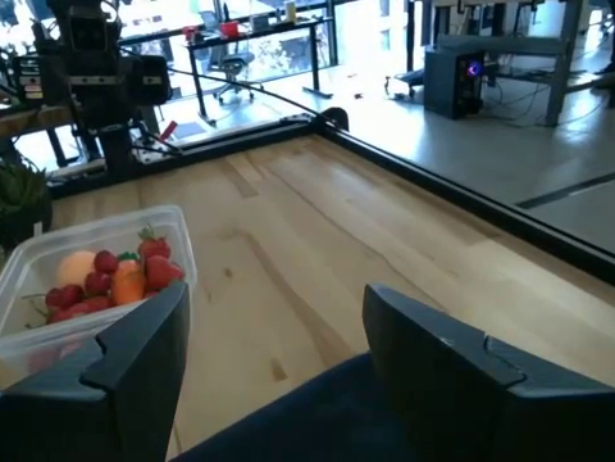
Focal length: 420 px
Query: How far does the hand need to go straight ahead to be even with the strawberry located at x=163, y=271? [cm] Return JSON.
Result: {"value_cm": 24.8}
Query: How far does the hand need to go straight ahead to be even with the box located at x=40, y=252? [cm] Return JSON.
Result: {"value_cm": 29.3}
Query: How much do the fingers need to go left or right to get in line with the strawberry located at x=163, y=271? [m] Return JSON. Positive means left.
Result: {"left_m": 0.088}
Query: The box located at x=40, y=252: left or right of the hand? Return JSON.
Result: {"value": "left"}
